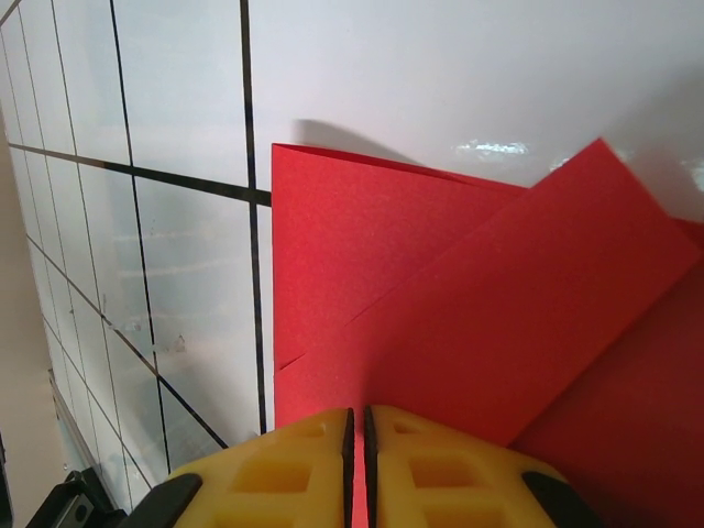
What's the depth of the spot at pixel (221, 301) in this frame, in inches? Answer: The spot at pixel (221, 301) sits about 5.8 inches away.
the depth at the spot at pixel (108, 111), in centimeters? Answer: Close to 19.8 centimeters.
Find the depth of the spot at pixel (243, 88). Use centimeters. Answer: About 11.3 centimeters from the camera.
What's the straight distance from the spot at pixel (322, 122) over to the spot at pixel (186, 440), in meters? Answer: It's about 0.172 meters.
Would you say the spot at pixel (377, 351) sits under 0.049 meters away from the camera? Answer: Nope.
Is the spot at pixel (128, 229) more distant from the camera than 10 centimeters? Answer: Yep.
